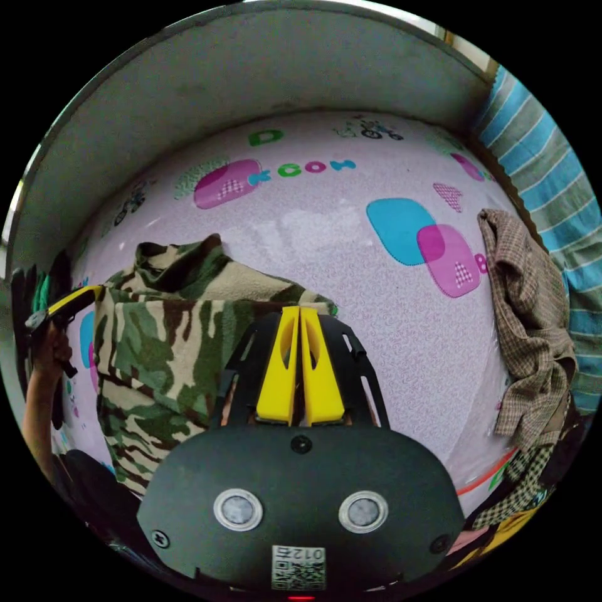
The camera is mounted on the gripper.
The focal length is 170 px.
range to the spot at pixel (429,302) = 197 millimeters
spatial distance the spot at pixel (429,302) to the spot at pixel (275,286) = 199 millimeters
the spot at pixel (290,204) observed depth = 233 millimeters
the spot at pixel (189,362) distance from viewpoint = 173 millimeters
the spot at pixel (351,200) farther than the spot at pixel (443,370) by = 56 millimeters
